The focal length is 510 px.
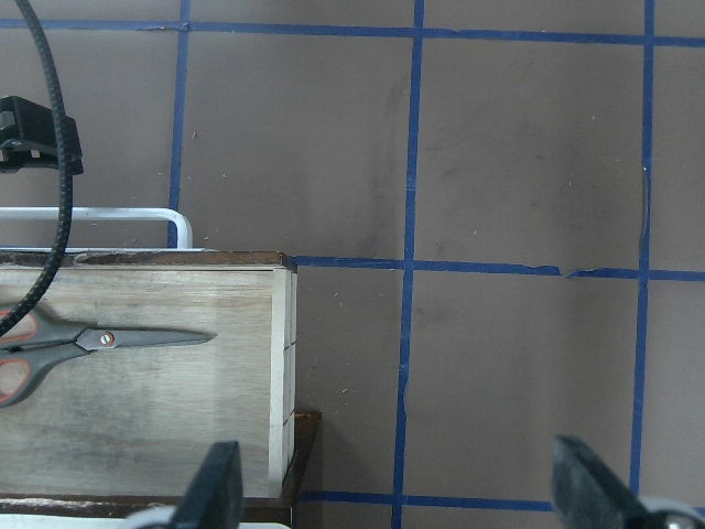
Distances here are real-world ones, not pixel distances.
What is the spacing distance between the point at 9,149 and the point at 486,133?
409 mm

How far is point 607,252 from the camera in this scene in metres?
0.52

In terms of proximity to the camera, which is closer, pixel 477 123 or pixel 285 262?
pixel 285 262

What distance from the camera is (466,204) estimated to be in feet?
1.71

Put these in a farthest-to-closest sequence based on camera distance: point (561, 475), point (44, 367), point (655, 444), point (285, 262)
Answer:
1. point (655, 444)
2. point (44, 367)
3. point (285, 262)
4. point (561, 475)

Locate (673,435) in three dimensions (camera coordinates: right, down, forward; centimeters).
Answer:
(32.2, 17.1, 51.3)

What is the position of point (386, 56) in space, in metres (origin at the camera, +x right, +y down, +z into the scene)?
(0.033, -0.214, 0.524)

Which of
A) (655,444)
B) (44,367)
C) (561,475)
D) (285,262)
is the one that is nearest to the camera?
(561,475)

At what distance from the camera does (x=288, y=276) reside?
36.9cm

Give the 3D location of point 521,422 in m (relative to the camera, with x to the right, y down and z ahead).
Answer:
(0.169, 0.158, 0.516)

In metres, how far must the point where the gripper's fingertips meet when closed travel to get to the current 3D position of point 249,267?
0.21

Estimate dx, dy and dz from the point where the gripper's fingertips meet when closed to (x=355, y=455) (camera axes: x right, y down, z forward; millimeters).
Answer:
(-11, 135, 359)

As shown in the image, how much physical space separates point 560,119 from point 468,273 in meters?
0.18

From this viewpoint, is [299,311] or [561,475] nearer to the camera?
[561,475]

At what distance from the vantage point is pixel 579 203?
0.52 m

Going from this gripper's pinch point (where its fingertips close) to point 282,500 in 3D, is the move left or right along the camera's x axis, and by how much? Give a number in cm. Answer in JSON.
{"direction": "left", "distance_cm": 5.7}

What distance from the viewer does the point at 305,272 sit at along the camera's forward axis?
523mm

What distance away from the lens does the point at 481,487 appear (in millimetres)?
516

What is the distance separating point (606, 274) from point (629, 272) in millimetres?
23

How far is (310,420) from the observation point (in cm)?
49.8

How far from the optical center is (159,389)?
15.64 inches

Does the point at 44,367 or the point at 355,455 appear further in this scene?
the point at 355,455

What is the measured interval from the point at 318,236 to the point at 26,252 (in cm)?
25.7

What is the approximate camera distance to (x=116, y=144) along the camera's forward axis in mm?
529

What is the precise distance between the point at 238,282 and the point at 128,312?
0.10 meters

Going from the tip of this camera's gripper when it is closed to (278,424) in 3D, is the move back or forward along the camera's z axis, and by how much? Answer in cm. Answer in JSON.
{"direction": "forward", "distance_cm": 18.7}

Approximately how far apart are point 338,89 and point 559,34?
0.759 ft
